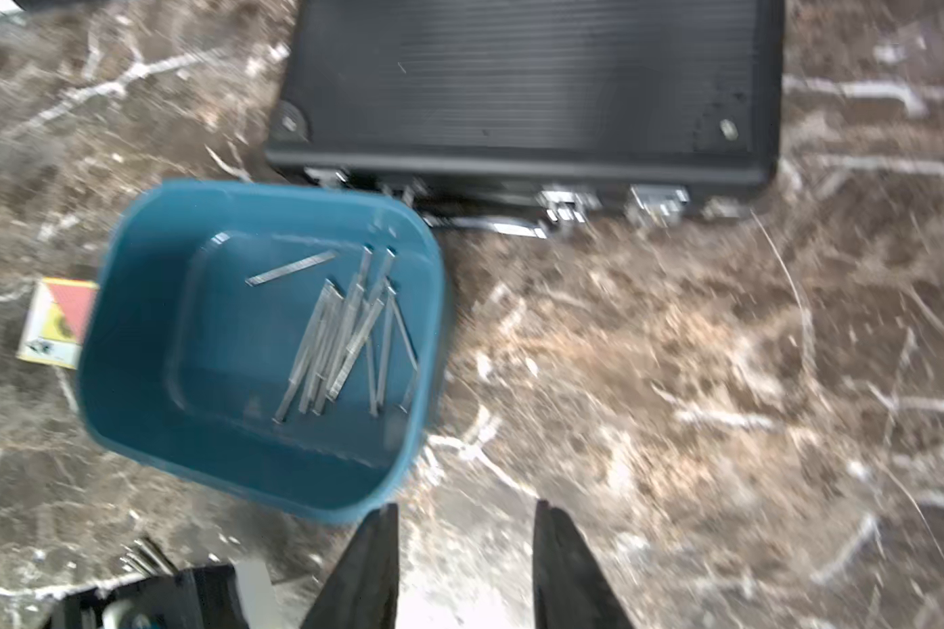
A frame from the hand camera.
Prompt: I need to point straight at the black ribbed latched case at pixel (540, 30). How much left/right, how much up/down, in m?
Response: 0.044 m to the right and 0.083 m up, roughly.

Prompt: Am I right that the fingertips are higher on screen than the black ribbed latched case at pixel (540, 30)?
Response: No.

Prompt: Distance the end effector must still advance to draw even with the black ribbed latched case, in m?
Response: The black ribbed latched case is 0.226 m ahead.

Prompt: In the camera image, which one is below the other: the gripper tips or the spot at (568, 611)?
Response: In the camera image, the spot at (568, 611) is below the gripper tips.

